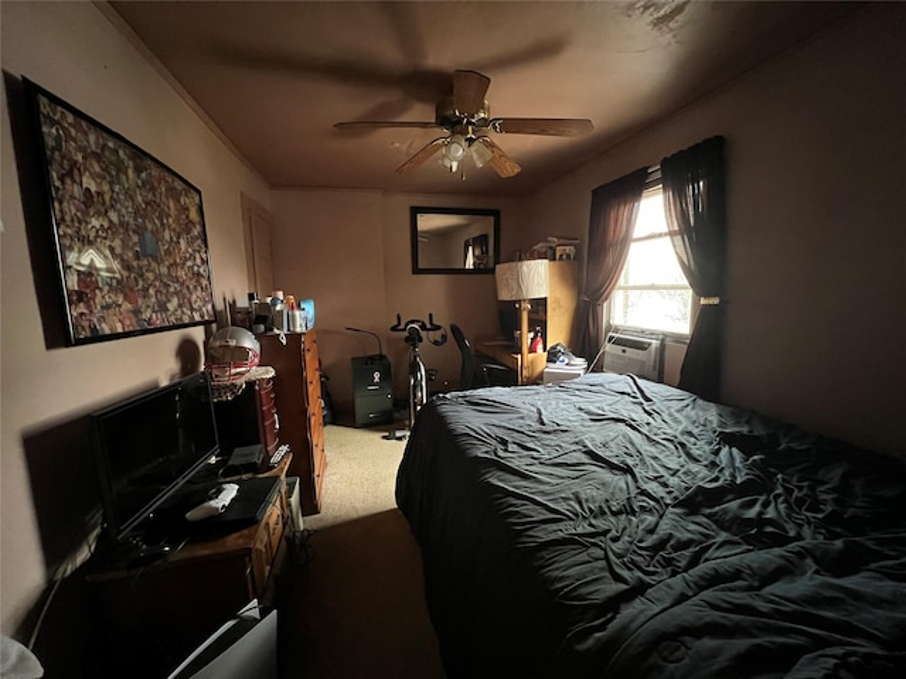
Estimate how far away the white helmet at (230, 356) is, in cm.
174.6
